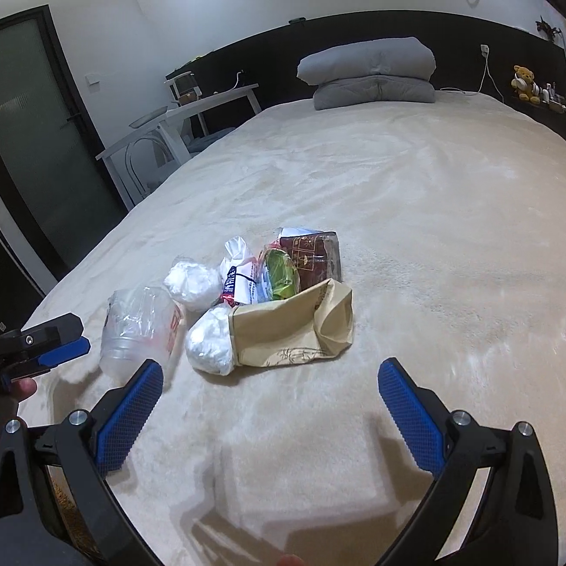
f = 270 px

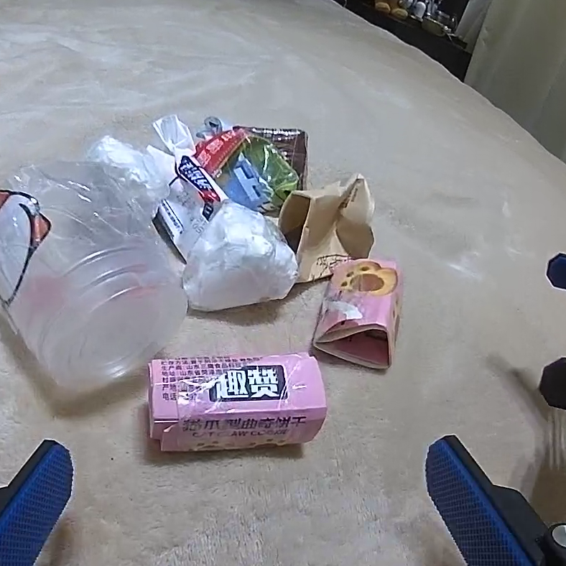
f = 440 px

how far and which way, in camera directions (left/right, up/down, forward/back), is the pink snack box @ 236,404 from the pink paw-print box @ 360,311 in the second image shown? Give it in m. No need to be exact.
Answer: Left: 0.06 meters; down: 0.03 meters; back: 0.05 meters.
